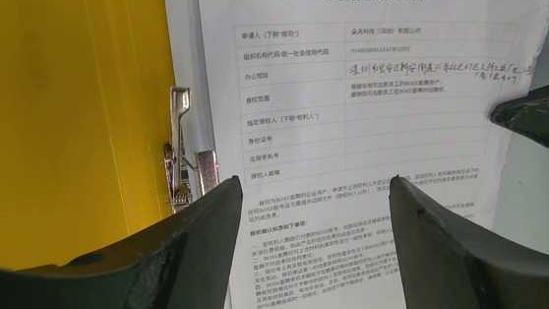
Operator: If the end effector travels 90 mm straight along where it's pointed, does it stop short of the sheet at 359,72?
[1] Yes [2] No
Robot: 1
Operator: what's the forward distance to the metal clip from the fingertips along the gripper's pointing direction
[1] 146 mm [2] 101 mm [3] 69 mm [4] 47 mm
Robot: 4
Operator: Determine the left-right offset of the sheet at 359,72 from the fingertips.
[1] left by 29 mm [2] right by 29 mm
Robot: 2
Operator: In the left-right direction, how far is the metal clip from the fingers?
[1] left by 79 mm [2] right by 79 mm
Robot: 1
